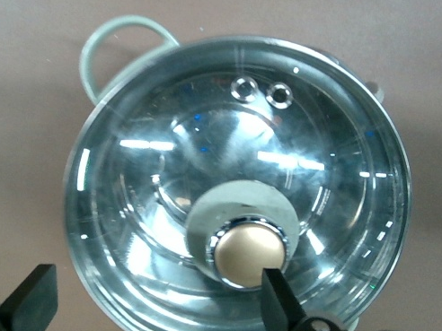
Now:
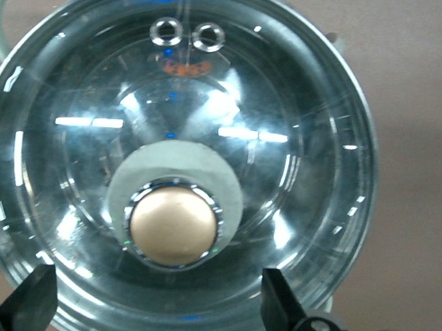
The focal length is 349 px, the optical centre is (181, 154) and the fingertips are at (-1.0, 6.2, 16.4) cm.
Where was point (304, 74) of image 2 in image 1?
[347, 116]
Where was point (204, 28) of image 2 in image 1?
[276, 87]
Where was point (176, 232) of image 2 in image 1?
[253, 260]
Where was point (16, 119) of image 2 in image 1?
[100, 149]
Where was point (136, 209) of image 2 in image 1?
[220, 240]
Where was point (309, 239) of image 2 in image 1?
[341, 261]
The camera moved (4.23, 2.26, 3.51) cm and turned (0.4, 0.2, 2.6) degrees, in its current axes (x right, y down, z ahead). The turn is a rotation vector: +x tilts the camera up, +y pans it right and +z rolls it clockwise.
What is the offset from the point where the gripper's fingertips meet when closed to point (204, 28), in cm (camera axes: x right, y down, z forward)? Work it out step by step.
Match in image 1: (276, 87)
Lens distortion: small
Without the rotation = (276, 87) rotated by (-0.4, -0.2, -2.6) degrees = (271, 85)
Shift in x = 271 - 204 = 67 px
Pixels from centre = 271 - 181 = 90 px
Depth = (focal length × move right - pixels from centre × move ahead) / shift = (349 × 4.23 - 90 × 3.51) / 67 = (1476.27 - 315.9) / 67 = 1160.37 / 67 = 17.3 cm
Right of the camera = (x - centre x) × depth / focal length = (204 - 181) × 17.3 / 349 = 1.1 cm
Down from the camera = (y - centre y) × depth / focal length = (28 - 154) × 17.3 / 349 = -6.2 cm
Offset = (right, down, depth) - fingertips = (1.1, -6.2, 17.3) - (-1.0, 6.2, 16.4) = (2.1, -12.4, 0.9) cm
Between the fingers? no
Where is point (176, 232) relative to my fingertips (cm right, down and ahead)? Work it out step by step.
Match in image 1: (253, 260)
Lens distortion: small
Without the rotation = (253, 260) rotated by (-0.4, -0.2, -2.6) degrees = (257, 259)
Shift in x = 257 - 176 = 81 px
Pixels from centre = 257 - 181 = 76 px
Depth = (focal length × move right - pixels from centre × move ahead) / shift = (349 × 4.23 - 76 × 3.51) / 81 = (1476.27 - 266.76) / 81 = 1209.51 / 81 = 14.9 cm
Right of the camera = (x - centre x) × depth / focal length = (176 - 181) × 14.9 / 349 = -0.2 cm
Down from the camera = (y - centre y) × depth / focal length = (232 - 154) × 14.9 / 349 = 3.3 cm
Offset = (right, down, depth) - fingertips = (-0.2, 3.3, 14.9) - (-1.0, 6.2, 16.4) = (0.8, -2.9, -1.5) cm
Between the fingers? no
